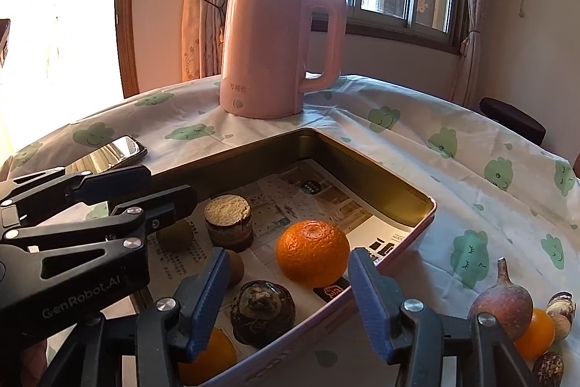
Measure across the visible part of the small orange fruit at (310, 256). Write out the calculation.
Actual span ≈ 4.2 cm
Edge pixels: (298, 283), (327, 222)
Span in pixels = sqrt((327 - 298)^2 + (283 - 222)^2) = 68 px
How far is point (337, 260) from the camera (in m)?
0.15
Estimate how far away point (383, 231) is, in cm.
20.6
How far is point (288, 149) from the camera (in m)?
0.26
